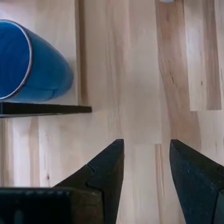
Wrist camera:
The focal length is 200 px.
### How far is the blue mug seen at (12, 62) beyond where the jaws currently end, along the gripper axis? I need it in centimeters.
17.1

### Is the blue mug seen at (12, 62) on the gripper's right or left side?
left

